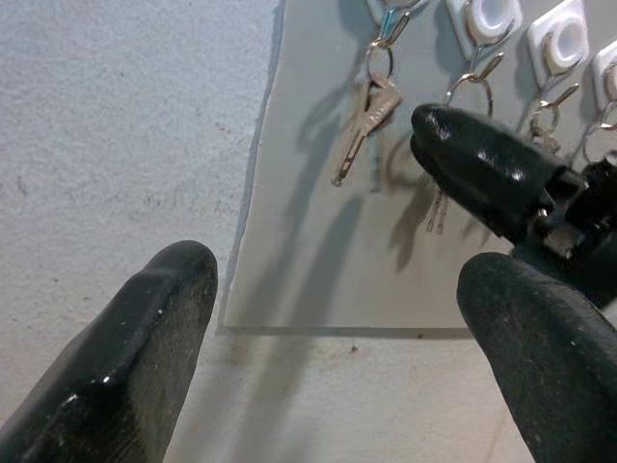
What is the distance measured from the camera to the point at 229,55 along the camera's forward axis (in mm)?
186

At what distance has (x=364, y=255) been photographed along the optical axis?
24.7cm

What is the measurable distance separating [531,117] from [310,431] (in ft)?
0.868

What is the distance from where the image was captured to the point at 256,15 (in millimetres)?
184

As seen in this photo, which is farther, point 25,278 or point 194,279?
point 25,278

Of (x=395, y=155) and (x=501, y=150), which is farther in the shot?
(x=395, y=155)

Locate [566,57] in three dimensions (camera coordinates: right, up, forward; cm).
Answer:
(15.6, 10.8, 23.9)

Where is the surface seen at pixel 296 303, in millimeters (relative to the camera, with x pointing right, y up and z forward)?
(-10, -43, 243)

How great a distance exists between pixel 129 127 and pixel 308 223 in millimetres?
103

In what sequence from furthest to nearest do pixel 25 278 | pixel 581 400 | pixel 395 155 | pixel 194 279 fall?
pixel 395 155
pixel 25 278
pixel 194 279
pixel 581 400

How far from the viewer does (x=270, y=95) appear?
197 millimetres

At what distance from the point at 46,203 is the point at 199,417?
155 mm

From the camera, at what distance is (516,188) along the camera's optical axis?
0.156 meters

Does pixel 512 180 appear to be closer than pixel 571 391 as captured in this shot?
No

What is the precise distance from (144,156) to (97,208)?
0.034m

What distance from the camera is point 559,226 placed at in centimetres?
15.0

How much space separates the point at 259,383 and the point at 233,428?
37 millimetres

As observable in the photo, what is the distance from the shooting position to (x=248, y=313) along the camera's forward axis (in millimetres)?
234

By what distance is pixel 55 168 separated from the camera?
0.576 feet

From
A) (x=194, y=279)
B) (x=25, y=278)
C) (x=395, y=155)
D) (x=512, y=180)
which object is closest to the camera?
(x=194, y=279)

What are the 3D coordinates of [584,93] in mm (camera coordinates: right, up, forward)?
(182, 94, 261)

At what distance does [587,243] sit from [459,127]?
6.9cm

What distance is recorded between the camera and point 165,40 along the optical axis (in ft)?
0.572
